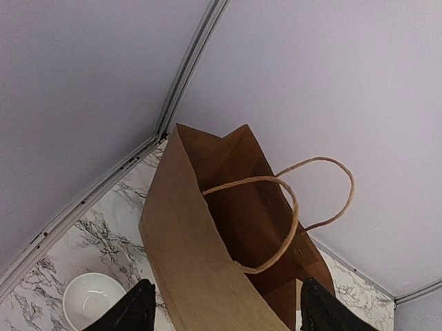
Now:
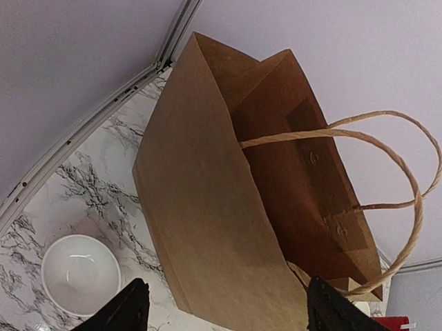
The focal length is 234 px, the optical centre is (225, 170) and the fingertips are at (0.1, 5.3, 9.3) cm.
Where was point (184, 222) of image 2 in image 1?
[177, 254]
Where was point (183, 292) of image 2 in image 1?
[183, 320]
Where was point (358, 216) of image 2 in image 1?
[305, 237]
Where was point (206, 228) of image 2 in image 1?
[190, 253]
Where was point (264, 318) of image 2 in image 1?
[236, 316]
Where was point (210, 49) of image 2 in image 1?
[188, 134]
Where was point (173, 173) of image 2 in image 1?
[170, 219]
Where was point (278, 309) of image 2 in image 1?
[242, 303]
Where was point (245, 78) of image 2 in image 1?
[215, 149]
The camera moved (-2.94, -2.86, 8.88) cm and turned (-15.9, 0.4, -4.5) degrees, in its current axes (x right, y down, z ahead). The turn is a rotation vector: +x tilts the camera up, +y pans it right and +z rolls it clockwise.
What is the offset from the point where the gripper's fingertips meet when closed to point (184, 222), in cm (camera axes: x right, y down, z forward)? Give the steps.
Match in image 1: (177, 254)
Lens distortion: too large to triangulate
Depth by eye: about 23.1 cm
Right of the camera: about -4.2 cm
Down from the camera: about 5.3 cm
From the fingertips = (right, down, depth) - fingertips = (-4.2, 5.3, 23.1) - (0.1, 5.3, 9.3) = (-4.3, 0.0, 13.8) cm
Between the fingers? no
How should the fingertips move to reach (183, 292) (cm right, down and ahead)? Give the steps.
Match in image 1: (183, 320)
Lens distortion: too large to triangulate
Depth by eye: about 29.7 cm
Right of the camera: about -5.9 cm
Down from the camera: about 17.3 cm
From the fingertips = (right, down, depth) - fingertips = (-5.9, 17.3, 29.7) - (0.1, 5.3, 9.3) = (-6.0, 12.0, 20.4) cm
Between the fingers? no
